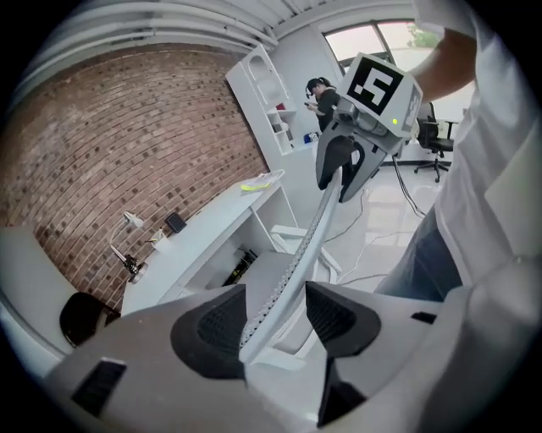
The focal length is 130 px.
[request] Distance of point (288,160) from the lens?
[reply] 54.1 in
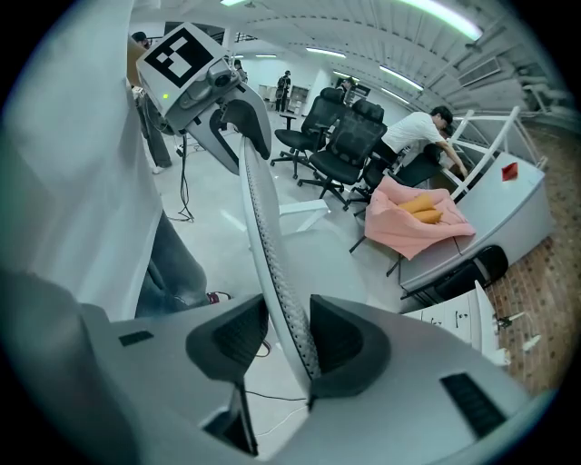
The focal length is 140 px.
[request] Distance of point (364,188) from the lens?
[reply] 72.0 in
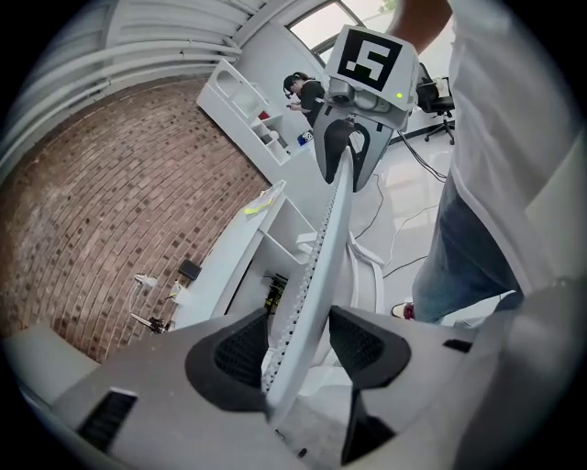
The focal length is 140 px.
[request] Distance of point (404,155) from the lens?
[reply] 55.0 in
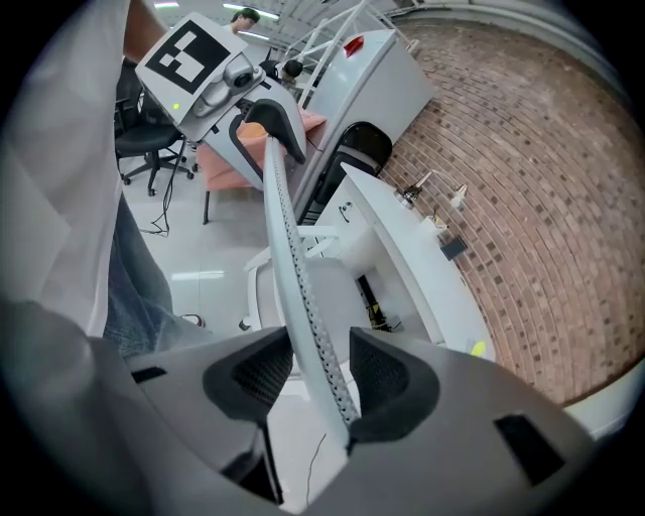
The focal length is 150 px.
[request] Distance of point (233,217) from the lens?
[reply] 42.8 in
